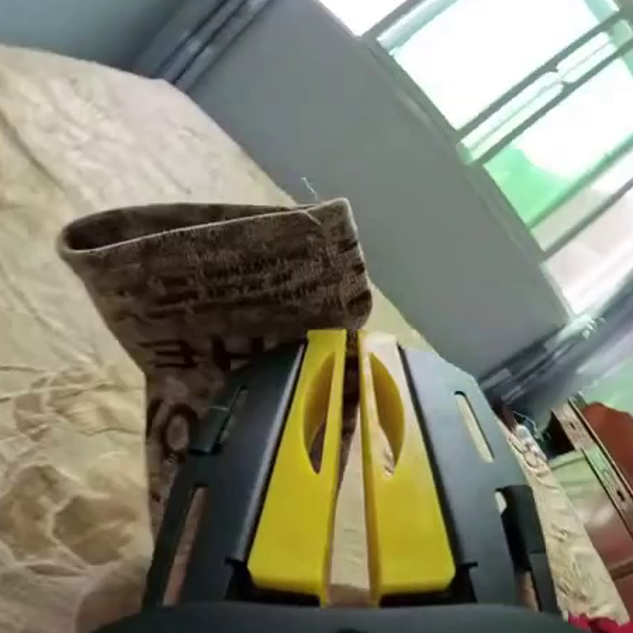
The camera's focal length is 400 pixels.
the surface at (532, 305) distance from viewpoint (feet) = 7.8
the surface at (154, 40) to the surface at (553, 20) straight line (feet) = 8.2
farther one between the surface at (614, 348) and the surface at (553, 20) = surface at (614, 348)
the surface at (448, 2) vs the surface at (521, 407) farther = surface at (521, 407)
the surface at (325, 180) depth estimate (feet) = 7.2
